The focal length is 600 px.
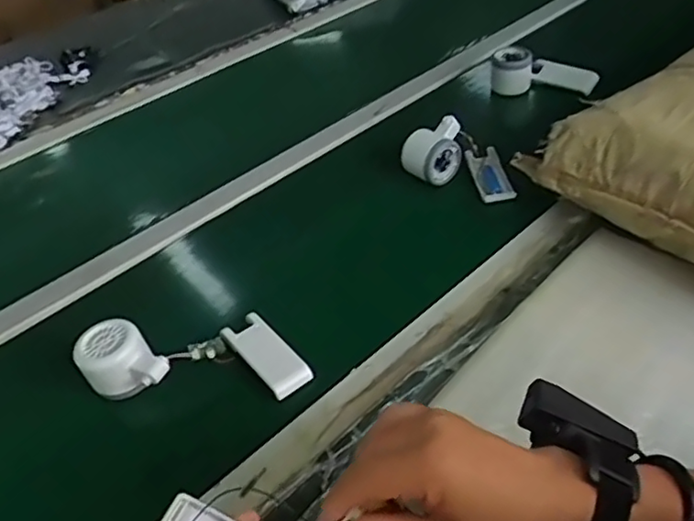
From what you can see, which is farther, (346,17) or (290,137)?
(290,137)

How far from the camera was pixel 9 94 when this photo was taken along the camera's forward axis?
997mm

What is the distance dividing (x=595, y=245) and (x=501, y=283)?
0.368 feet

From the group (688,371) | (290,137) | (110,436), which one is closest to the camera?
(688,371)

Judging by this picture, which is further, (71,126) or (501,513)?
(71,126)

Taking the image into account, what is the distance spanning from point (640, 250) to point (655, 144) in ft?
0.405

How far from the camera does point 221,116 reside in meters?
1.350

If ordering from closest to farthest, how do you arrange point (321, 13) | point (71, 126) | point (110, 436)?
point (110, 436) < point (71, 126) < point (321, 13)

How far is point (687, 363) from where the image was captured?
519mm

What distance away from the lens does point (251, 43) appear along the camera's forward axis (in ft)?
3.655

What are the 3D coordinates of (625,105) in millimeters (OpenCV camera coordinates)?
(283, -157, 596)

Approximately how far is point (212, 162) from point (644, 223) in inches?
40.58

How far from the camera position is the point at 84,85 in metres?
1.059

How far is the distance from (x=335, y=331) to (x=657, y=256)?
615mm

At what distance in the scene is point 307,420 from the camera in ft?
1.712

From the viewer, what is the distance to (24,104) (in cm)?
99.3

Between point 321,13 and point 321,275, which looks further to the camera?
point 321,13

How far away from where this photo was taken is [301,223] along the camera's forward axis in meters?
1.020

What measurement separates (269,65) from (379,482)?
1.099 metres

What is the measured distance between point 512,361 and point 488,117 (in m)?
0.465

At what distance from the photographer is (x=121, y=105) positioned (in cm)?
102.3

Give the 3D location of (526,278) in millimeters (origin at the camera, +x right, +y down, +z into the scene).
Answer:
(183, 18, 605)

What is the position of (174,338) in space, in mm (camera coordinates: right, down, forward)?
(-326, 147, 1174)
